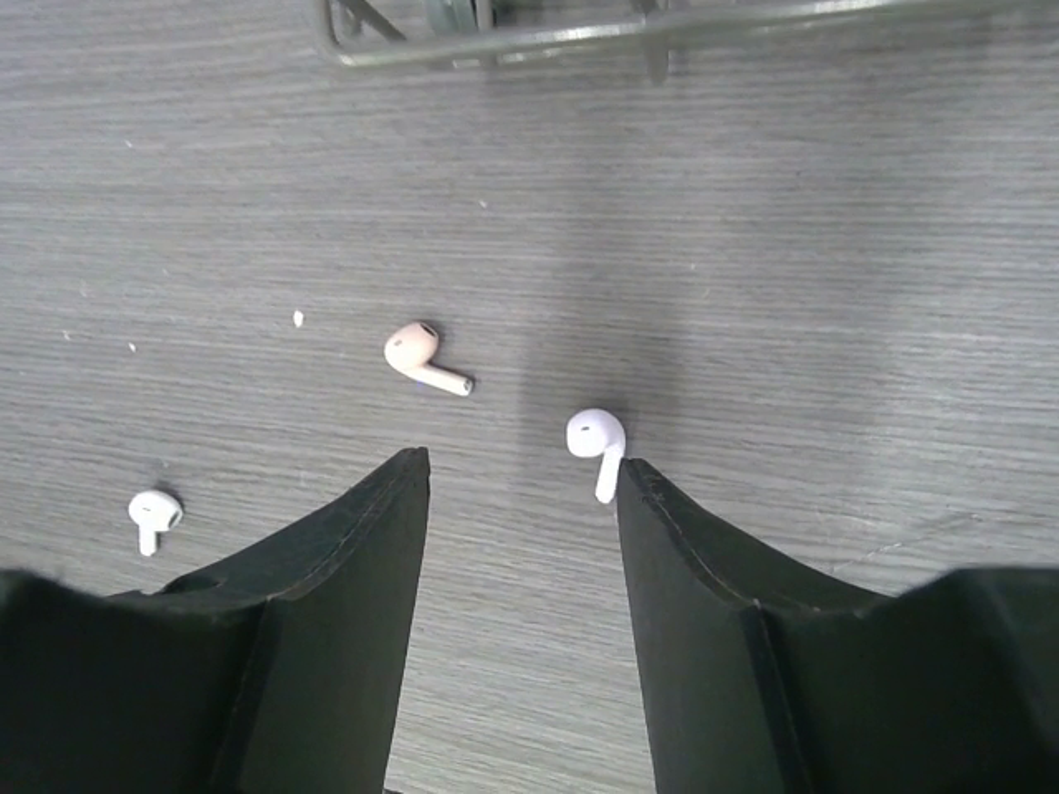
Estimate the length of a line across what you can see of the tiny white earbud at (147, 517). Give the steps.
Physical span ~ 1.7 cm
Opposite edges: (130, 504), (165, 531)
Span in the image = sqrt((165 - 130)**2 + (531 - 504)**2) = 44 px
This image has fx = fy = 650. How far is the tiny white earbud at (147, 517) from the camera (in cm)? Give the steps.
Distance = focal length * physical span / span in the image = 650 * 1.7 / 44 = 25.1 cm
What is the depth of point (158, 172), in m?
0.242
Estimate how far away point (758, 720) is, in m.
0.061
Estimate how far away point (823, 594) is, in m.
0.070
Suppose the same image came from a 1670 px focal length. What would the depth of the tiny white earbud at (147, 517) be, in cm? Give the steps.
Distance = focal length * physical span / span in the image = 1670 * 1.7 / 44 = 64.5 cm
